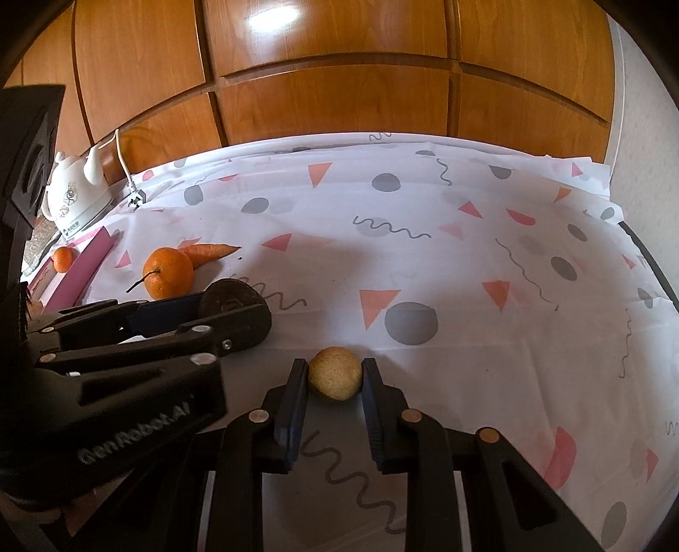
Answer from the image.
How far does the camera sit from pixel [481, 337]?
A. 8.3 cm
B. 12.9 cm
B. 12.9 cm

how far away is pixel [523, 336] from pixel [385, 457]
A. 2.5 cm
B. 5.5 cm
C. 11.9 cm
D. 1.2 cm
C. 11.9 cm

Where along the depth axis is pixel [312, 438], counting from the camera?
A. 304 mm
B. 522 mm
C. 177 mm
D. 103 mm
D. 103 mm

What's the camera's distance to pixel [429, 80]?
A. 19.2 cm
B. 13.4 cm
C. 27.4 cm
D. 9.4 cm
C. 27.4 cm

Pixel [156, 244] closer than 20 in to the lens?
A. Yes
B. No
A. Yes

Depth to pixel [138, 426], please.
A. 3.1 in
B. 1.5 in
B. 1.5 in

